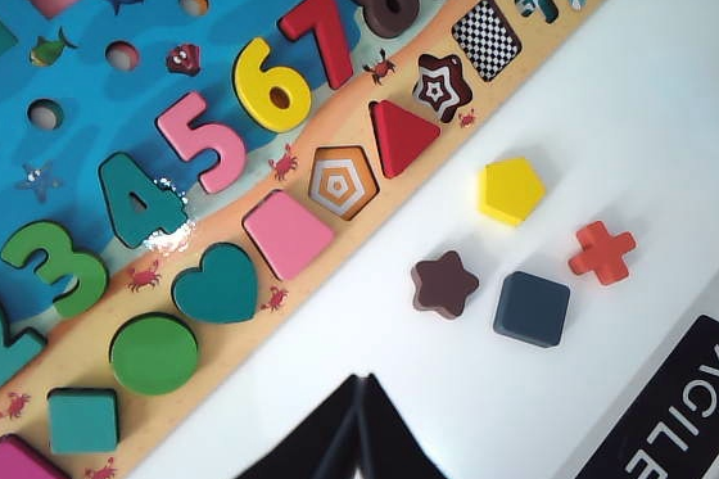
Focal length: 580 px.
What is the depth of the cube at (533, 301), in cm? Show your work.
True size ≈ 2.9 cm
Opposite edges: (523, 340), (541, 277)
Size in the image = √((541 - 523)² + (340 - 277)²) = 66 px
Distance = focal length × true size / size in the image = 580 × 2.9 / 66 = 25.5 cm
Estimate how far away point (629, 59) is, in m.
0.29
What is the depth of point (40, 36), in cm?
19.1
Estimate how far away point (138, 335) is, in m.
0.20
